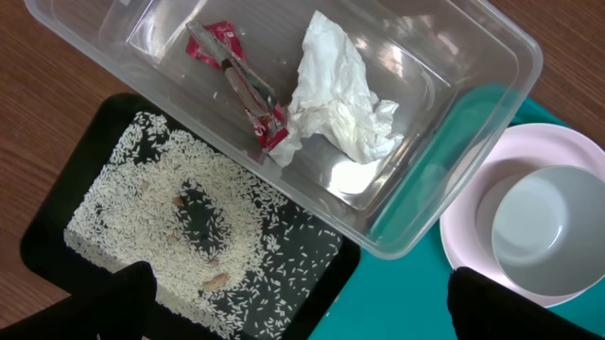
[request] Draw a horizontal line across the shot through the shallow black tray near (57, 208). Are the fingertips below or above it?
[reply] In the shot, the fingertips are below the shallow black tray near (57, 208).
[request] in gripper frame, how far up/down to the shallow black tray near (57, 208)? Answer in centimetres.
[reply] Shift 9.4 centimetres down.
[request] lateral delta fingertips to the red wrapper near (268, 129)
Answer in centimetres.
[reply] I'd say 3.1 centimetres left.
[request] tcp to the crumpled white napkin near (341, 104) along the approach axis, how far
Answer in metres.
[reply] It's 0.191 metres.
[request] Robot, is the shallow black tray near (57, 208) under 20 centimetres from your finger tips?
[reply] No
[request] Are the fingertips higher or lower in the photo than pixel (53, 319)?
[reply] The fingertips are higher in the photo.
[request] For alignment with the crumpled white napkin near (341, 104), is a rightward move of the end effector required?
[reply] Yes
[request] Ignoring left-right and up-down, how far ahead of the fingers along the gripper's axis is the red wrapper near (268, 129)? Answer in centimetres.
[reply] Roughly 19.1 centimetres ahead of the tips.
